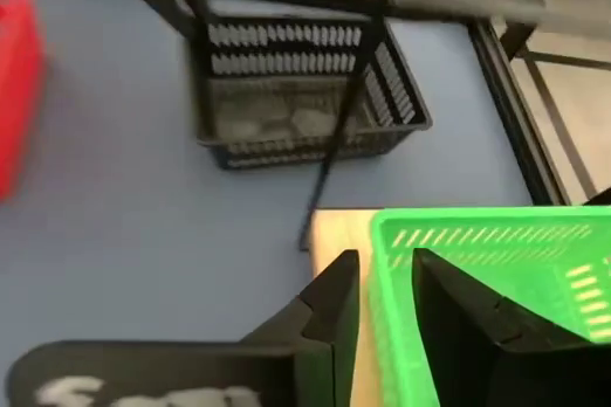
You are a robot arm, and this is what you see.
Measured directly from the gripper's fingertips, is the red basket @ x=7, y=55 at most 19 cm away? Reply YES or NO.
NO.
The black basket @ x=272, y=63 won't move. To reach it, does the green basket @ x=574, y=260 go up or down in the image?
up
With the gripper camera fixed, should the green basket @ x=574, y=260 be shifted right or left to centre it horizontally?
left
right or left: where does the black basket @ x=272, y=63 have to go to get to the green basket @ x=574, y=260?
right
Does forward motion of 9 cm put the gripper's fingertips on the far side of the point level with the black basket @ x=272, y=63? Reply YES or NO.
NO.
